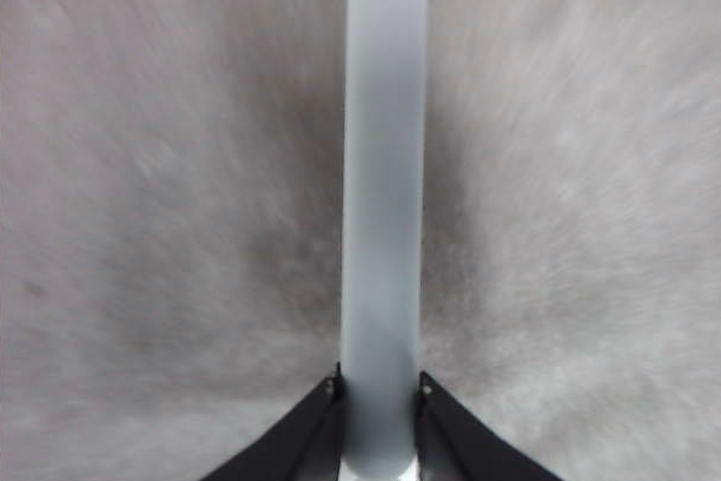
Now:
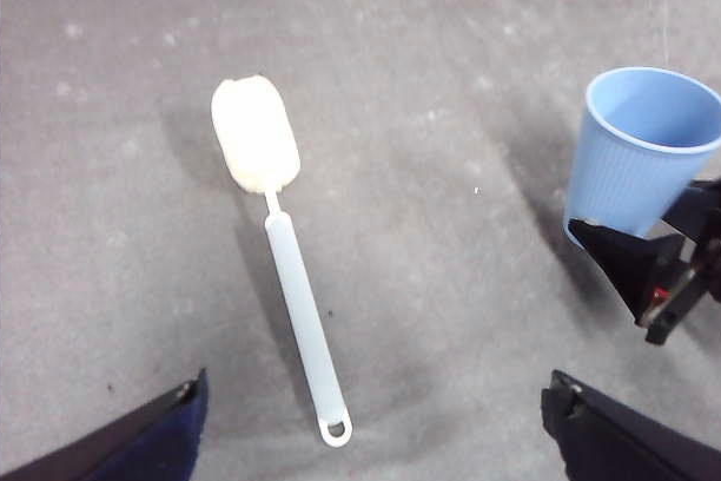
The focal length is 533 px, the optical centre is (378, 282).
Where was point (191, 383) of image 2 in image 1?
on the gripper
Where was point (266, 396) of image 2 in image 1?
[291, 330]
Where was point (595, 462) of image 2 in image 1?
on the gripper
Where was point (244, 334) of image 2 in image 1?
[261, 216]
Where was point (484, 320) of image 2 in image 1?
[684, 231]
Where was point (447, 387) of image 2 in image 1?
[598, 347]
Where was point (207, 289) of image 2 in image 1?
[204, 128]
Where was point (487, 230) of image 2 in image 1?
[716, 56]
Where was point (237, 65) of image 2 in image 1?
out of view
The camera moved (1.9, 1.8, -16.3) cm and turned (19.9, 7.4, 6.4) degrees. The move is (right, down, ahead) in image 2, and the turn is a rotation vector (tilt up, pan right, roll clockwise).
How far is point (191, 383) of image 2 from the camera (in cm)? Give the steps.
Match in image 1: it moves with the camera, so can't triangulate
Depth ≈ 10.4 cm
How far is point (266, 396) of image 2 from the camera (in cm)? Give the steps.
Match in image 1: (291, 330)
Lens distortion: small
Corrected for the turn = (291, 330) rotated by (-19.9, -7.4, -6.4) degrees = (223, 551)
Disparity in y = 551 - 396 = 155 px
Pixels from centre = 551 - 282 = 269 px
Depth = (focal length × move down - pixels from centre × move ahead) / disparity = (533 × 1.8 - 269 × (-16.3)) / 155 = (959.4 - (-4384.7)) / 155 = 5344.1 / 155 = 34.5 cm
